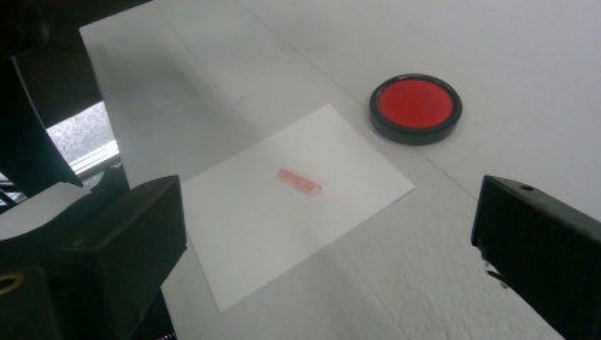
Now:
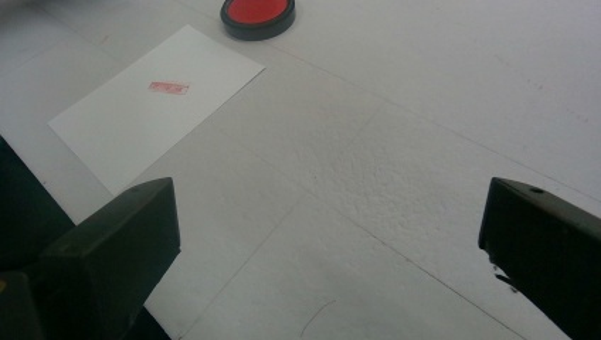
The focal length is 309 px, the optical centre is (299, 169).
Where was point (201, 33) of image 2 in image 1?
[343, 118]
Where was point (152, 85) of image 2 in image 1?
[281, 173]
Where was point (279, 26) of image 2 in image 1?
[440, 136]
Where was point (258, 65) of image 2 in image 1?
[406, 182]
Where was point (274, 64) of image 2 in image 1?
[426, 185]
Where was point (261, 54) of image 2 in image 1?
[411, 166]
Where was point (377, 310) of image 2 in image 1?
out of view
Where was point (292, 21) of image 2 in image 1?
[454, 129]
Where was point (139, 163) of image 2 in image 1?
[254, 277]
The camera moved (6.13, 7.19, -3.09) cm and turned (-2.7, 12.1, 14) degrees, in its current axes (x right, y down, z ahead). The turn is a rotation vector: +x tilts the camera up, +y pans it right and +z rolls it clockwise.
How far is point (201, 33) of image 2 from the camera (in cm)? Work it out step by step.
Same point in image 1: (343, 118)
Lens distortion: small
With the camera's turn undone = (343, 118) rotated by (2.7, -12.1, -14) degrees = (263, 102)
Disparity in y = 102 - 33 = 69 px
Pixels from centre = 102 - 169 = -67 px
Depth = (focal length · move down - pixels from centre · move ahead) / disparity = (309 · 7.19 - (-67) · (-3.09)) / 69 = (2221.71 - 207.03) / 69 = 2014.68 / 69 = 29.2 cm
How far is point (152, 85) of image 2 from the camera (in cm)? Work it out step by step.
Same point in image 1: (281, 173)
Lens distortion: small
With the camera's turn undone = (281, 173) rotated by (2.7, -12.1, -14) degrees = (214, 171)
Disparity in y = 171 - 85 = 86 px
Pixels from centre = 171 - 169 = 2 px
Depth = (focal length · move down - pixels from centre · move ahead) / disparity = (309 · 7.19 - 2 · (-3.09)) / 86 = (2221.71 - (-6.18)) / 86 = 2227.89 / 86 = 25.9 cm
